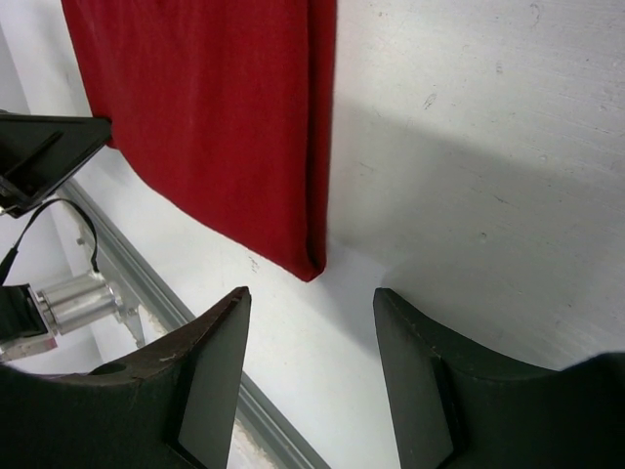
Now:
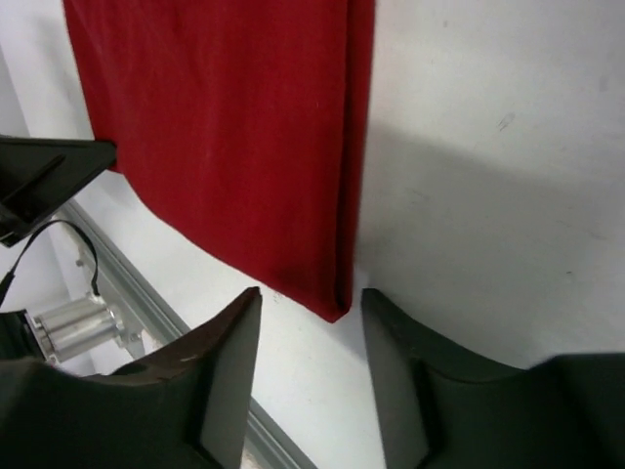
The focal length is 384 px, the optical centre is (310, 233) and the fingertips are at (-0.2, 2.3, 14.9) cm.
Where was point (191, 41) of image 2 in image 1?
[174, 13]
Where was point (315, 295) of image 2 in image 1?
[289, 254]
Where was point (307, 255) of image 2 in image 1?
[280, 215]
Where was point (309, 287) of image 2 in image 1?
[284, 247]
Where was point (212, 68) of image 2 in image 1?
[192, 39]
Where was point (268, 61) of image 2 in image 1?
[240, 29]
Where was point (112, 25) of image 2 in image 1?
[104, 2]
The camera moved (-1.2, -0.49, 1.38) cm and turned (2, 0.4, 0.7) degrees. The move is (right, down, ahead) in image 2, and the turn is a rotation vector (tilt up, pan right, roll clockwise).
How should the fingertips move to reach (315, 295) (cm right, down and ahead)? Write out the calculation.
Same point in image 1: (289, 254)
Lens distortion: small
With the camera's turn undone = (289, 254) rotated by (-2, -0.4, -0.7) degrees = (287, 268)
Disparity in x = 287 − 315 = -28 px
Pixels from centre = 287 − 310 = -23 px
Depth = (focal length × move right − pixels from centre × move ahead) ÷ disparity = (384 × (-1.2) − (-23) × 1.38) ÷ (-28) = (-460.8 − (-31.74)) ÷ (-28) = -429.06 ÷ (-28) = 15.3 cm
Right of the camera = (x − centre x) × depth ÷ focal length = (315 − 310) × 15.3 ÷ 384 = 0.2 cm
Down from the camera = (y − centre y) × depth ÷ focal length = (295 − 233) × 15.3 ÷ 384 = 2.5 cm
Offset = (right, down, depth) − fingertips = (0.2, 2.5, 15.3) − (-0.2, 2.3, 14.9) = (0.4, 0.2, 0.4) cm
Is that point where the fingertips would close? yes
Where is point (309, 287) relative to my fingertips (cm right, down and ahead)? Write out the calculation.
Same point in image 1: (284, 247)
Lens distortion: small
With the camera's turn undone = (284, 247) rotated by (-2, -0.4, -0.7) degrees = (282, 261)
Disparity in x = 282 − 309 = -27 px
Pixels from centre = 282 − 310 = -28 px
Depth = (focal length × move right − pixels from centre × move ahead) ÷ disparity = (384 × (-1.2) − (-28) × 1.38) ÷ (-27) = (-460.8 − (-38.64)) ÷ (-27) = -422.16 ÷ (-27) = 15.6 cm
Right of the camera = (x − centre x) × depth ÷ focal length = (309 − 310) × 15.6 ÷ 384 = 0.0 cm
Down from the camera = (y − centre y) × depth ÷ focal length = (287 − 233) × 15.6 ÷ 384 = 2.2 cm
Offset = (right, down, depth) − fingertips = (0.0, 2.2, 15.6) − (-0.2, 2.3, 14.9) = (0.2, -0.1, 0.7) cm
Is that point where the fingertips would close? maybe
